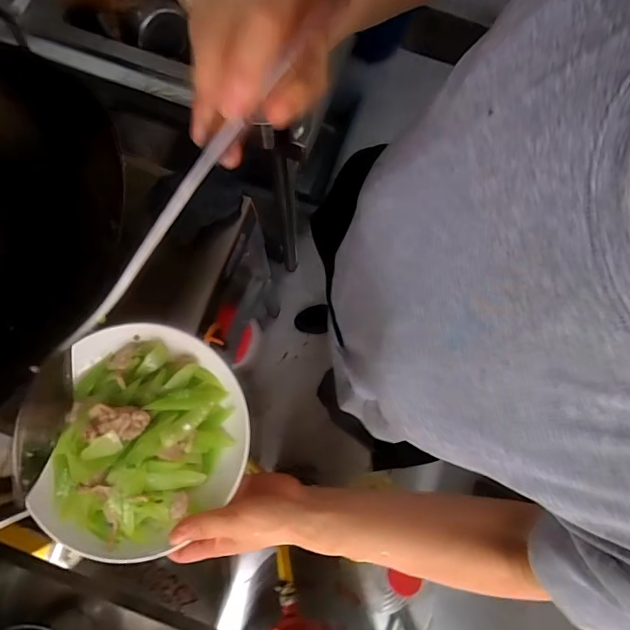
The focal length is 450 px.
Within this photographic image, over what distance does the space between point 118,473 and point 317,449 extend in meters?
1.079

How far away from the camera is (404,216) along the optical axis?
0.890ft

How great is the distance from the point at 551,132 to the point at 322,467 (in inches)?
51.53

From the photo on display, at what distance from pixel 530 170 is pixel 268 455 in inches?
49.83

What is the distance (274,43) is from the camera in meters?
0.203

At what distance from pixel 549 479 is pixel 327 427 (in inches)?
48.86

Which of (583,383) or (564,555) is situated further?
(564,555)

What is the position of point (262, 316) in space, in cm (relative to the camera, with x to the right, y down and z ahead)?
(-16.1, 0.5, 138.8)

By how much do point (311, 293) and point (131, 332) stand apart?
1.036 m

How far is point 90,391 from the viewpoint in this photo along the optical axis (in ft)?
1.346

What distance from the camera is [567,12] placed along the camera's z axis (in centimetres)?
20.6

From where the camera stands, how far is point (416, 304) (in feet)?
0.864

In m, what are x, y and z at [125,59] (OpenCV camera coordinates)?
(-0.303, -0.408, 0.724)

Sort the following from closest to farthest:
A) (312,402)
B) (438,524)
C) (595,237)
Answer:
1. (595,237)
2. (438,524)
3. (312,402)

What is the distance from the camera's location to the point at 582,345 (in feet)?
0.617

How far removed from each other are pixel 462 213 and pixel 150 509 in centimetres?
34.1

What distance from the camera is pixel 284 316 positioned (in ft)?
4.624

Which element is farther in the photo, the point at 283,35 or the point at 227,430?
the point at 227,430

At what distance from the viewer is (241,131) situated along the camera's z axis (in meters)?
0.222

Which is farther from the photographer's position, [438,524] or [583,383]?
[438,524]

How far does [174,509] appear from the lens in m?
0.392

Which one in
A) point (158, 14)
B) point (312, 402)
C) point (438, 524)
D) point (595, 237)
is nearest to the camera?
point (595, 237)

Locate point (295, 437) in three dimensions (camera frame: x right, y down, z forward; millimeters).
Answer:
(-61, 378, 1393)
